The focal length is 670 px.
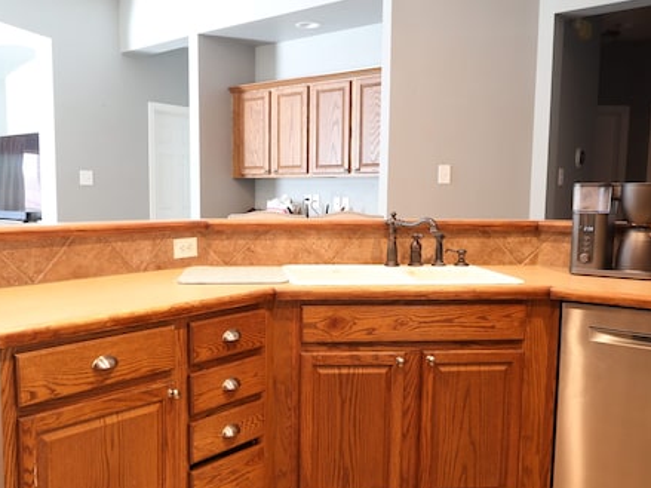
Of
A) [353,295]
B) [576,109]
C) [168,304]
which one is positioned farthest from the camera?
[576,109]

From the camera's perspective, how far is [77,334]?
1496 millimetres

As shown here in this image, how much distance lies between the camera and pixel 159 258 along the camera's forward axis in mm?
2400

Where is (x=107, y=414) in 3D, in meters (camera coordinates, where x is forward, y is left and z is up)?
(1.58, 0.53, -0.41)

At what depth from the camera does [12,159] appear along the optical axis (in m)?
6.94

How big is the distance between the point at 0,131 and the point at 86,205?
10.6 feet

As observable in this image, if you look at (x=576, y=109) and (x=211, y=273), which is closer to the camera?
(x=211, y=273)

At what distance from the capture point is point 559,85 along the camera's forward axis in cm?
417

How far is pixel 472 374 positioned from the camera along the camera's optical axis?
7.10 feet

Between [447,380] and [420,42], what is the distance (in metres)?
2.49

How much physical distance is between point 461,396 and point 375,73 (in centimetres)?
319

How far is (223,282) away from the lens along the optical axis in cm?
210

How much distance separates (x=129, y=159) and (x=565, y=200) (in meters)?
3.65

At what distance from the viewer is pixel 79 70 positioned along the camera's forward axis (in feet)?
18.1

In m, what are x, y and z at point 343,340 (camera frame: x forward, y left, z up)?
(2.10, -0.05, -0.30)

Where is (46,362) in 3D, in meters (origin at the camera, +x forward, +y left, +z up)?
(1.44, 0.62, -0.26)

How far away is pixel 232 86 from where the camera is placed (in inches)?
219

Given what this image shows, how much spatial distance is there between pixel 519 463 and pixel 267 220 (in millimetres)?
1251

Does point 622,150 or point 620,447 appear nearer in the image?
point 620,447

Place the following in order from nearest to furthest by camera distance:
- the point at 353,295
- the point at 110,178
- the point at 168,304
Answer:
the point at 168,304 → the point at 353,295 → the point at 110,178

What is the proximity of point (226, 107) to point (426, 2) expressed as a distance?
2108mm

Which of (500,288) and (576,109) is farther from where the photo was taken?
(576,109)

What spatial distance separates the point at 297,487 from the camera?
2137 mm
